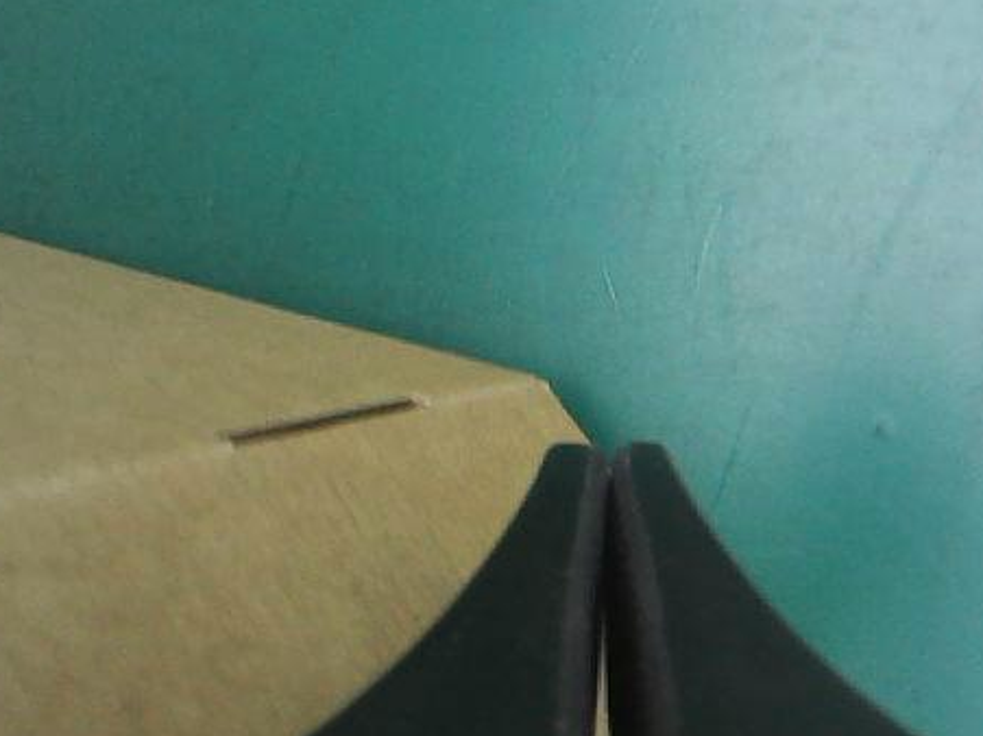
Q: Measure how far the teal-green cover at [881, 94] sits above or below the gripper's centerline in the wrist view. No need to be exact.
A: In the eye-in-hand camera, the up/down gap between the gripper's aim and the teal-green cover at [881, 94] is 1 centimetre up.
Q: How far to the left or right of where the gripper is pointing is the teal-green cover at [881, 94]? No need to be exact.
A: The lateral offset of the teal-green cover at [881, 94] from the gripper fingertips is 7 centimetres to the right.
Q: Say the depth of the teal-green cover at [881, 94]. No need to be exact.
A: The distance between the lens and the teal-green cover at [881, 94] is 27 centimetres.
